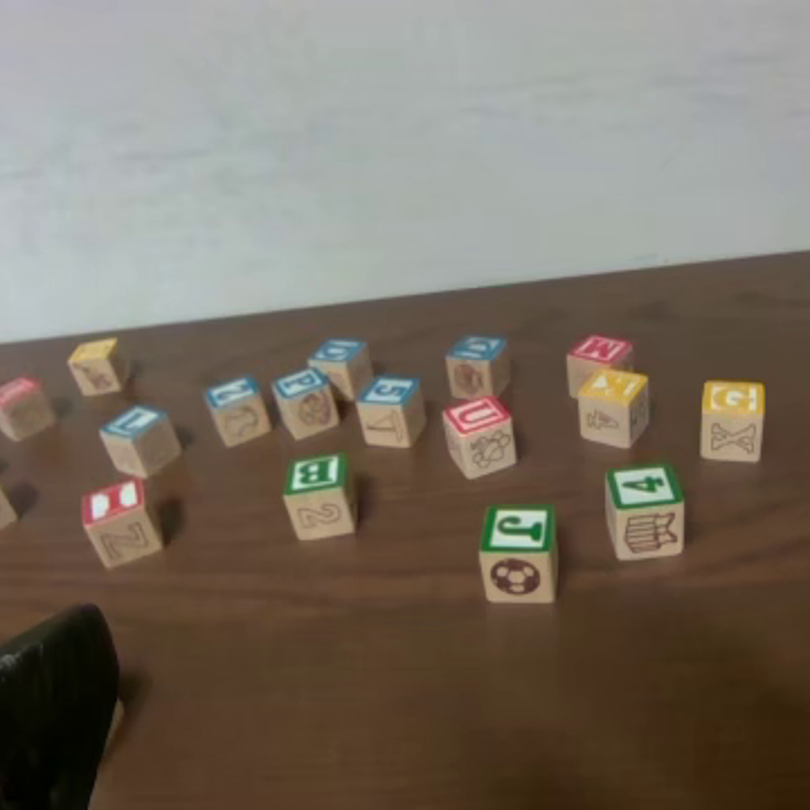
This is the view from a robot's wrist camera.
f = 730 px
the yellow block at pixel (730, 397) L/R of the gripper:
right
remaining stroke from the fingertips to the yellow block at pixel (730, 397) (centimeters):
27.3
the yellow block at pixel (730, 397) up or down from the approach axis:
down
